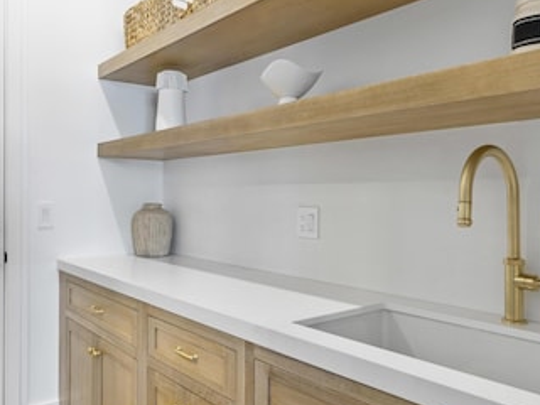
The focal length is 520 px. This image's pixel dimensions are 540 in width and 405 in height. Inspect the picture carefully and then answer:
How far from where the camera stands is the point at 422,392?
845 millimetres

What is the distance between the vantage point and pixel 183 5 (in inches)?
103

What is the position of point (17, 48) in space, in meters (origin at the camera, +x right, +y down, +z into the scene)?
(-1.12, -0.68, 2.28)

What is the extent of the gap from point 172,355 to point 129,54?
1379mm

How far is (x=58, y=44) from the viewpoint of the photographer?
94.6 inches

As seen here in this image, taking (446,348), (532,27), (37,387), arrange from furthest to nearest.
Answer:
(37,387), (446,348), (532,27)

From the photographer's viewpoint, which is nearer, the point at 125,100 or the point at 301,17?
the point at 301,17

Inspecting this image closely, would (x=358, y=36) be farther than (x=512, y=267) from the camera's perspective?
Yes

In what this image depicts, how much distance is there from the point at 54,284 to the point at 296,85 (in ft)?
4.92

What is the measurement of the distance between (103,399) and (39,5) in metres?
1.74

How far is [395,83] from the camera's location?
1.17 meters

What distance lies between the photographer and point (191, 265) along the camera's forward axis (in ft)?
7.16

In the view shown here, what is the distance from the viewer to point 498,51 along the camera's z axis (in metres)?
1.31

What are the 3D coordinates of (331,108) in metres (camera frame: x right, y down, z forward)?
(0.16, -0.24, 1.33)

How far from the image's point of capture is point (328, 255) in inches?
69.7

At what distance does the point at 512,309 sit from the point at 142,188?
1.93 m

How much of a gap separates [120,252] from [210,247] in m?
0.52

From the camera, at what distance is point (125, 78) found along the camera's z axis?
2548 mm

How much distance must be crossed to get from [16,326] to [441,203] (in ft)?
6.17

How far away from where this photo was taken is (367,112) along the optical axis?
1235 mm

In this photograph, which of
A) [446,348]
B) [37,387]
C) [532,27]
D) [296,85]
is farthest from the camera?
[37,387]

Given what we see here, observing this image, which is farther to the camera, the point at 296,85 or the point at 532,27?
the point at 296,85

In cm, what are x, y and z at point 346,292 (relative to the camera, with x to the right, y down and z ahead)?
(24, 28, 160)
